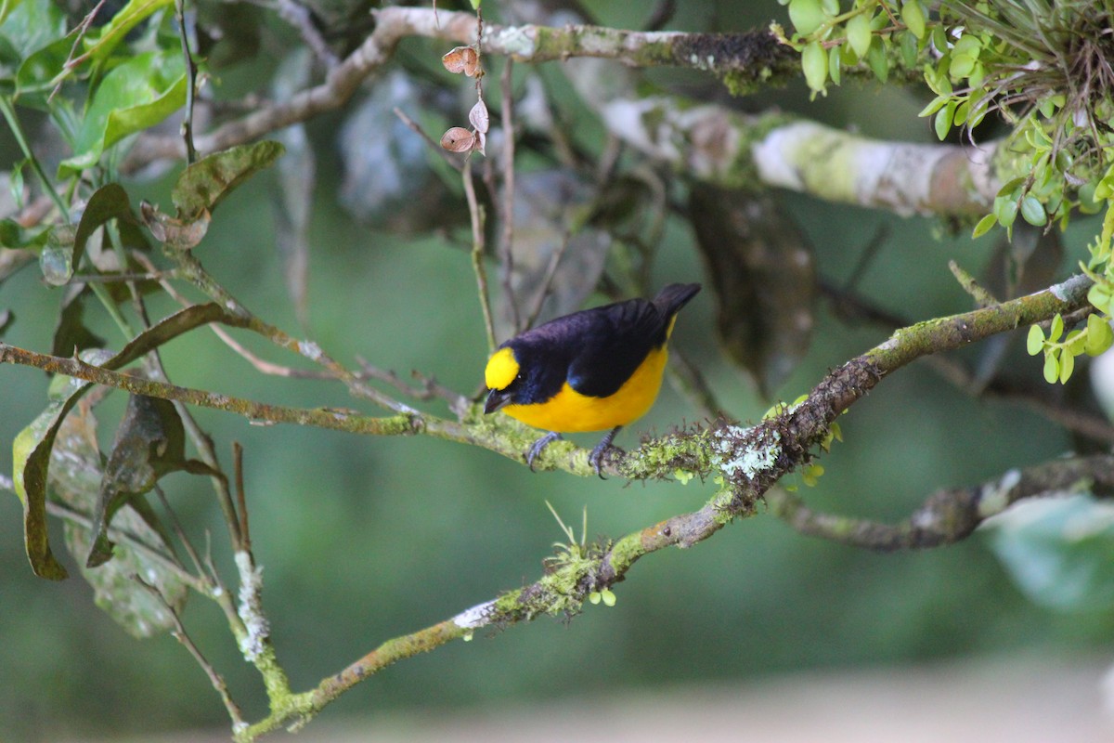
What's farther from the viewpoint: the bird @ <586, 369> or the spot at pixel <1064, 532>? the spot at pixel <1064, 532>
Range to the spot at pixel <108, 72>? 17.9 inches
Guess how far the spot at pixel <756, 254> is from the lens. 24.1 inches
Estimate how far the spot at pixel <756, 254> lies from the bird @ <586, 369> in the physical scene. 4.8 inches
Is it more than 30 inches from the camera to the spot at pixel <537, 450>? no
